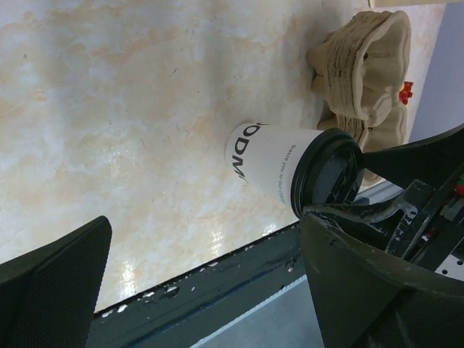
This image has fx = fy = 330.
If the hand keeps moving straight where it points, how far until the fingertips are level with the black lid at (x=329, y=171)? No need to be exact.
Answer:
11 centimeters
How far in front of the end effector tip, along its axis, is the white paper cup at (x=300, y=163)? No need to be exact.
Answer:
11 centimeters
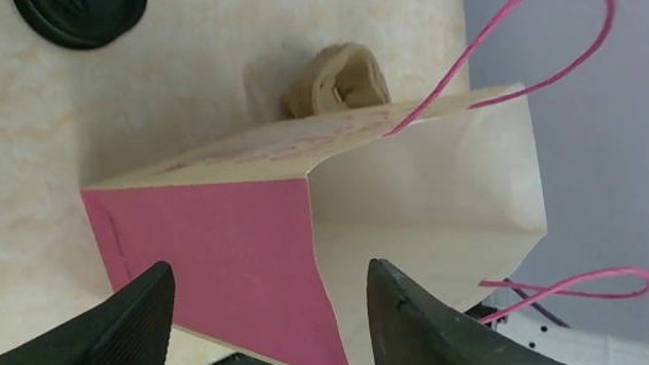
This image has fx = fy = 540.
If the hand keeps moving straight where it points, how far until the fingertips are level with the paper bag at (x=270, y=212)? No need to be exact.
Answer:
8 centimeters
